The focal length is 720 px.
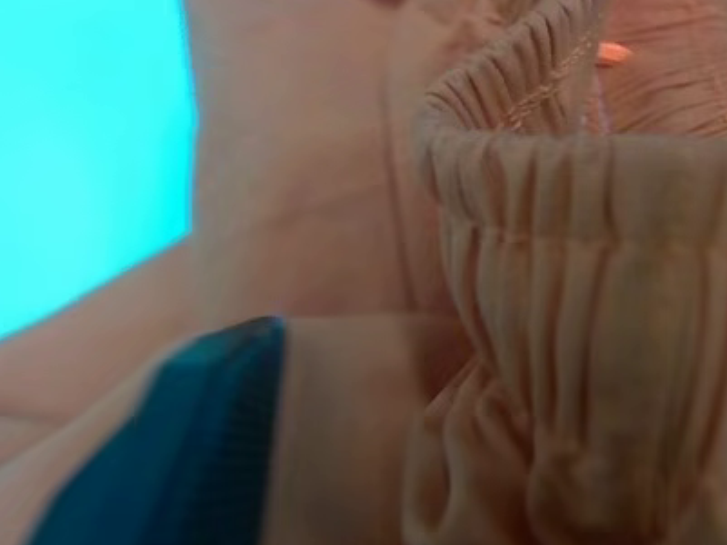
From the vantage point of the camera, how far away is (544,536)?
6.6 centimetres

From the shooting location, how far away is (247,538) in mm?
79

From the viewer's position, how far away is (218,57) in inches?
5.56

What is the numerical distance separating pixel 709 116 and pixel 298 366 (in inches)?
3.06

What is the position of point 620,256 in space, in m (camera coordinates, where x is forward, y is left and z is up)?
(0.057, -0.021, 0.001)

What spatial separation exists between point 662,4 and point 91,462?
4.54 inches

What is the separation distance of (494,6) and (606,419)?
90 mm

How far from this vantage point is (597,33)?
10.6 cm

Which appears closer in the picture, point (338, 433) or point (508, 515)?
point (508, 515)

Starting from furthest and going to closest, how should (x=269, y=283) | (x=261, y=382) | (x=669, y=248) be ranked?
(x=269, y=283) → (x=261, y=382) → (x=669, y=248)

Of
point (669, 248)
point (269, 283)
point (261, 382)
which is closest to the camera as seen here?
point (669, 248)

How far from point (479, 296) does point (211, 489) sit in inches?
1.28

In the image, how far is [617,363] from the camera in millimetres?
58

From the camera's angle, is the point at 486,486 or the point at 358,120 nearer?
the point at 486,486

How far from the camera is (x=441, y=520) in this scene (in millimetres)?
73

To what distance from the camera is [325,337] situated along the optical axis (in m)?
0.11

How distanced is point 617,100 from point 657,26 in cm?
1.5

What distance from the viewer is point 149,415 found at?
7.4 centimetres

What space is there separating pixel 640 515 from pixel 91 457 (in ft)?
0.17

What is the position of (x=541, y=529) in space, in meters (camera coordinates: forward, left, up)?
(0.066, -0.017, -0.024)

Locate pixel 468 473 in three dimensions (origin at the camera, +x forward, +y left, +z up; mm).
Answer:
(71, -11, -20)

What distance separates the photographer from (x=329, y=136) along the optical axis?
0.416 feet

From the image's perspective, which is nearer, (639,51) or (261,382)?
(261,382)
